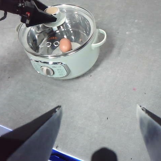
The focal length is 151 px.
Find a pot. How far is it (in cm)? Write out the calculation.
Pixel: (80, 60)
Edge pixels: (31, 63), (93, 16)
Size in pixels = sqrt((93 - 31)^2 + (63 - 16)^2) = 78 px
Actual size: about 24.6 cm
Depth = focal length * actual size / size in pixels = 151 * 24.6 / 78 = 47.6 cm
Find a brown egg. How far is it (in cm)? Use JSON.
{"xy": [65, 44], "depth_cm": 50.6}
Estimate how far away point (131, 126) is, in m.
0.440
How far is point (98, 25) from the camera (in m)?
0.664
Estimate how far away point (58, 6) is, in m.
0.493
